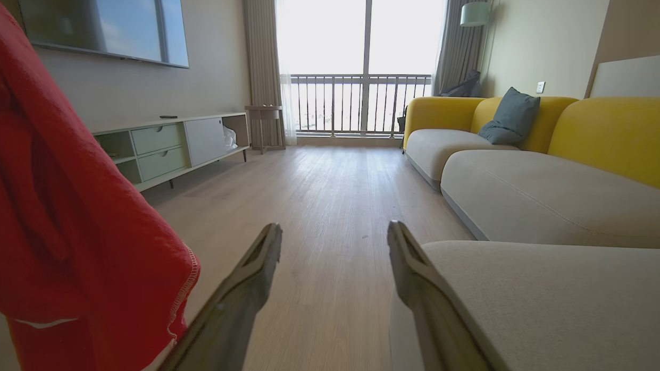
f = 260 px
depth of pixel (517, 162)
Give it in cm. 115 centimeters
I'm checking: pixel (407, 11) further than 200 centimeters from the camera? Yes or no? yes
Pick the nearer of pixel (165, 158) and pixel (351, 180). pixel (165, 158)
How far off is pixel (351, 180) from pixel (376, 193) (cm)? 34 centimeters
